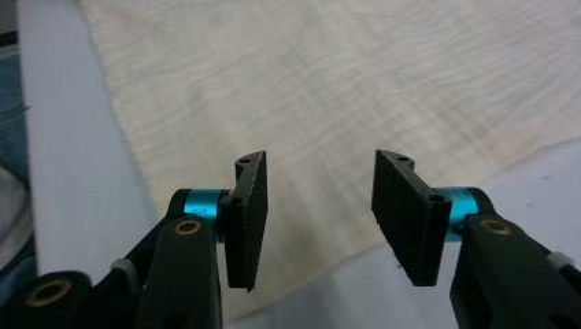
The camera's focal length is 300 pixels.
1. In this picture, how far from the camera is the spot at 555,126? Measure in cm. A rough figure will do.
About 15 centimetres.
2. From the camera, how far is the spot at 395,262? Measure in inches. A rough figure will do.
I'd say 5 inches.
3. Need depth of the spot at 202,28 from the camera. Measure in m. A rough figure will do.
Around 0.20 metres.
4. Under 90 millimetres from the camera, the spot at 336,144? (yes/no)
No
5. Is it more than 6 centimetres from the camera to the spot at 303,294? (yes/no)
Yes
